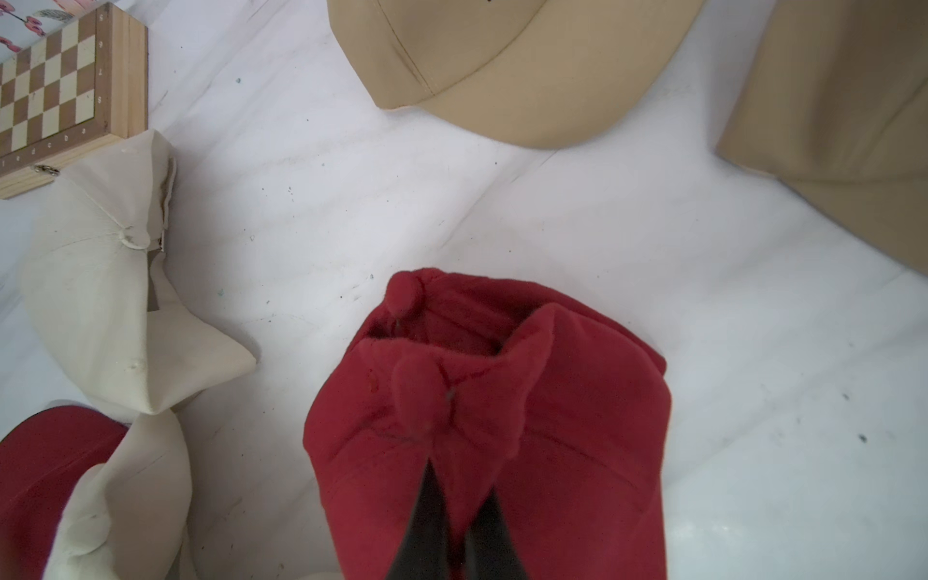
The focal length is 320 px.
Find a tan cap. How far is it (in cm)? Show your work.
Position in the image: (533, 71)
Edge pixels: (357, 73), (658, 73)
Span in pixels = 658 - 357 = 301 px
Actual span ≈ 17.5 cm
Distance = focal length · actual span / span in pixels = 320 · 17.5 / 301 = 18.6 cm
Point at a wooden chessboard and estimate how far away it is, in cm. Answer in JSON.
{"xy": [75, 81], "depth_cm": 29.3}
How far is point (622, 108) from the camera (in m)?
0.179
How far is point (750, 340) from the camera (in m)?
0.163
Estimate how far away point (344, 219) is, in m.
0.234
